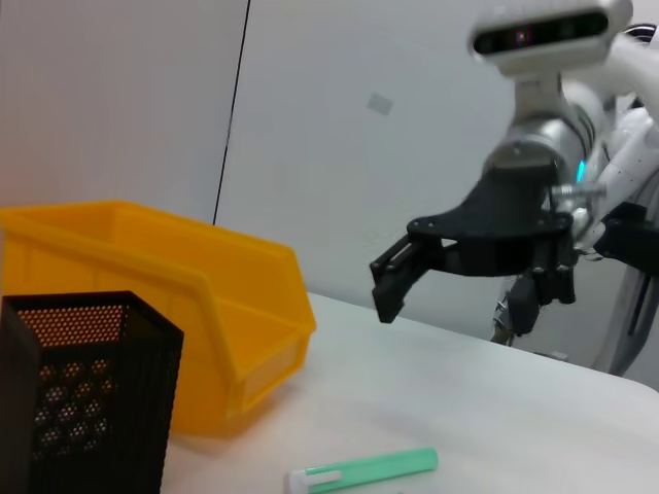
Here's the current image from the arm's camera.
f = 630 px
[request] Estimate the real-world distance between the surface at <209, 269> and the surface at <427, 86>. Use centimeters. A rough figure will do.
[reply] About 39 cm
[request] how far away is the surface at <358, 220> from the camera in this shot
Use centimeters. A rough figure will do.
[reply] About 82 cm
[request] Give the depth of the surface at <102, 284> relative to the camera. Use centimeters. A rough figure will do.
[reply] About 43 cm
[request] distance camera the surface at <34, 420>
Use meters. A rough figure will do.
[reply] About 0.29 m
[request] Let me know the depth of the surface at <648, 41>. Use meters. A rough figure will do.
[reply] About 1.76 m
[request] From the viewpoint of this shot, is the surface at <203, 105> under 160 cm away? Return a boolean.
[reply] True
